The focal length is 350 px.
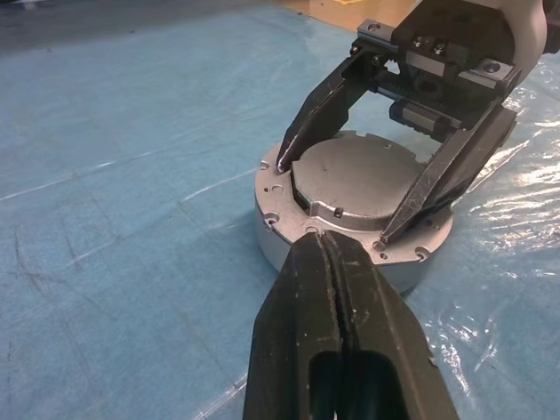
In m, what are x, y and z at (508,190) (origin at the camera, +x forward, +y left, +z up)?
(0.237, -0.157, 0.013)

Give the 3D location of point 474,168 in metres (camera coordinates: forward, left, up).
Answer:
(0.133, -0.075, 0.016)

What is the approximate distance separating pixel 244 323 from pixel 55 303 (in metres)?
0.09

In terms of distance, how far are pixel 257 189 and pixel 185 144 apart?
121mm

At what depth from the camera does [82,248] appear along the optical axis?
0.18m

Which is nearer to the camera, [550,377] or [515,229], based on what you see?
[550,377]

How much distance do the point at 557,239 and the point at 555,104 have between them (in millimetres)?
205

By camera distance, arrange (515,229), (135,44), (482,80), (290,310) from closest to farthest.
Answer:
(290,310) < (482,80) < (515,229) < (135,44)

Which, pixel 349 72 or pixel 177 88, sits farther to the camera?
pixel 177 88

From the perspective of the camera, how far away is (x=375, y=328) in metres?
0.06

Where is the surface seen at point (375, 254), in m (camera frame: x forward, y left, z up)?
(0.137, -0.037, -0.018)

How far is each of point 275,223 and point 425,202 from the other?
0.06 metres

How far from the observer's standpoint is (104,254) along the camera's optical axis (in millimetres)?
180

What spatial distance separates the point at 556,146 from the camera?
0.921ft

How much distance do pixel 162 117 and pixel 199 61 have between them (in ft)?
0.40

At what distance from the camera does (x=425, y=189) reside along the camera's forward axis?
0.436ft

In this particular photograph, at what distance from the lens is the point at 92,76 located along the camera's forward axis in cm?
34.4

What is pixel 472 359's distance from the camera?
152 millimetres

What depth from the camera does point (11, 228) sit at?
19.5 centimetres

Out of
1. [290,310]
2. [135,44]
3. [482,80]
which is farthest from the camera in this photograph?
[135,44]

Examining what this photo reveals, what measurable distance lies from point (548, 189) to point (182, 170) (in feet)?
0.83

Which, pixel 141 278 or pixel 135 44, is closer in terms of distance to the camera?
pixel 141 278

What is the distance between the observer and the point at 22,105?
299 mm
